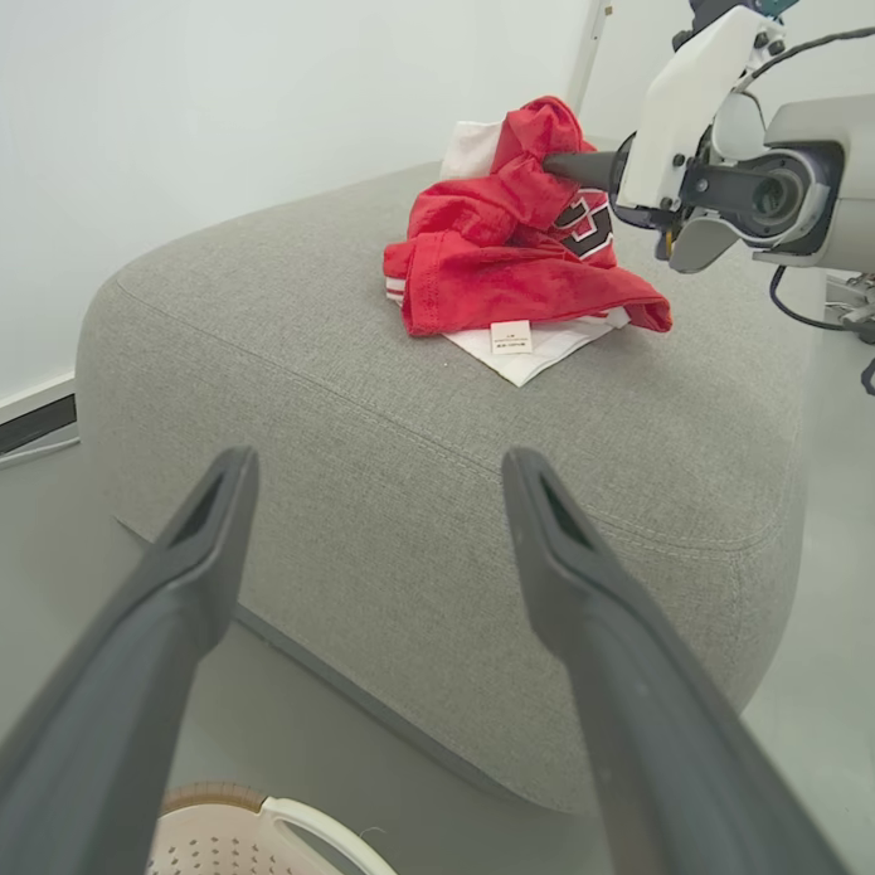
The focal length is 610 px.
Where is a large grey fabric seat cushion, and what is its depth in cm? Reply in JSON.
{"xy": [249, 348], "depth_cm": 40.9}
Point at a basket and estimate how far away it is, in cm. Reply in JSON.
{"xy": [233, 854], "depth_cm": 36.1}
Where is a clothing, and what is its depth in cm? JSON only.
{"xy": [506, 256], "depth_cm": 39.7}
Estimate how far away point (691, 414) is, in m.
0.37
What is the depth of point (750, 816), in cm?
5.8
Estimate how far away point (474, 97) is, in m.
1.25
